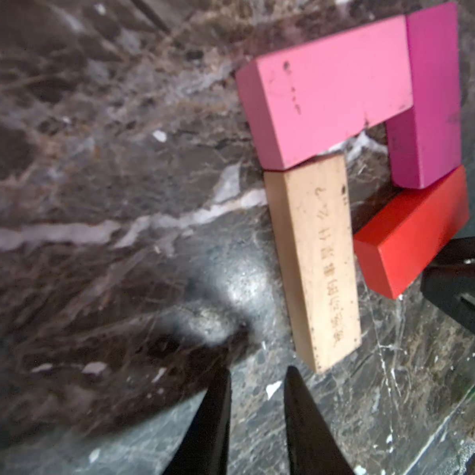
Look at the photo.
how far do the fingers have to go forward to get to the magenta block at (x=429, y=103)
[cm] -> The magenta block at (x=429, y=103) is 5.1 centimetres ahead.
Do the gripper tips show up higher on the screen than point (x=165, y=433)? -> Yes.
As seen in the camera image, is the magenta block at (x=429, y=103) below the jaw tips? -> No.
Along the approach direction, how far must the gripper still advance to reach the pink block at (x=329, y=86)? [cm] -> Still 2.8 centimetres.
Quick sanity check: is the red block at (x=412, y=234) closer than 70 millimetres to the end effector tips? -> no
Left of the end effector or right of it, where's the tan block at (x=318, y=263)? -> Pretty sure it's right.
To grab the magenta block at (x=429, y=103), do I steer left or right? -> The magenta block at (x=429, y=103)? right.
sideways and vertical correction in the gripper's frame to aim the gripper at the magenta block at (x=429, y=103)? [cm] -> Move 6.8 centimetres to the right and 8.3 centimetres up.
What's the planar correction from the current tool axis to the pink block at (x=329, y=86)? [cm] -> The sideways and vertical offset from the gripper's axis to the pink block at (x=329, y=86) is 2.3 centimetres to the right and 8.8 centimetres up.
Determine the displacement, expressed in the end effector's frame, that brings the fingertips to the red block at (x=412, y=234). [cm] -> Measured from the fingertips in gripper coordinates, the red block at (x=412, y=234) lies 6.7 centimetres to the right, 3.6 centimetres up and 3.8 centimetres forward.
